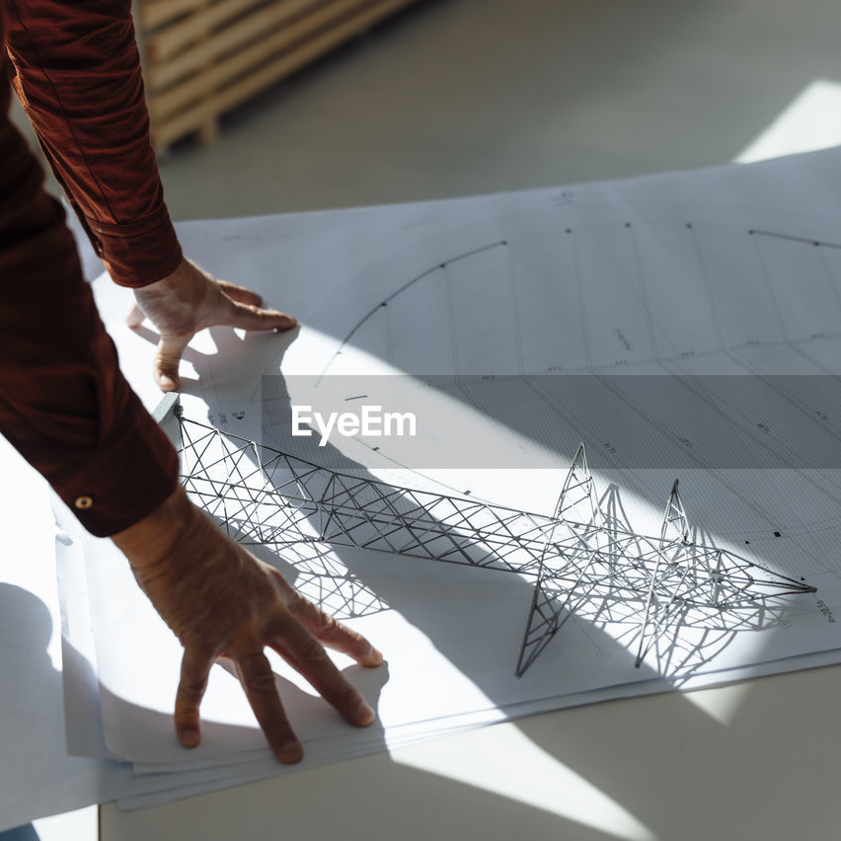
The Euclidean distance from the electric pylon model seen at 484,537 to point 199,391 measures 29.4 centimetres.
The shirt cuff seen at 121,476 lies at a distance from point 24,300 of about 12.6 centimetres.
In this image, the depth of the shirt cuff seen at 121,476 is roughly 86.7 centimetres.
